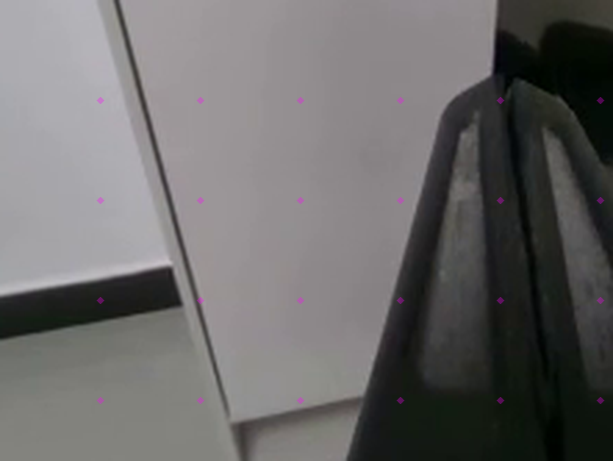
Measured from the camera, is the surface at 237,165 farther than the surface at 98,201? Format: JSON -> {"result": false}
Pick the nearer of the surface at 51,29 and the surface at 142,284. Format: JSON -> {"result": "surface at 51,29"}
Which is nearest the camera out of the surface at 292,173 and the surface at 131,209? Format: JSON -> {"result": "surface at 292,173"}
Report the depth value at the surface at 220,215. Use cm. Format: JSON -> {"result_cm": 68.2}
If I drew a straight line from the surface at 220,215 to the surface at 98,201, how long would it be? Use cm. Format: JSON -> {"result_cm": 39.9}
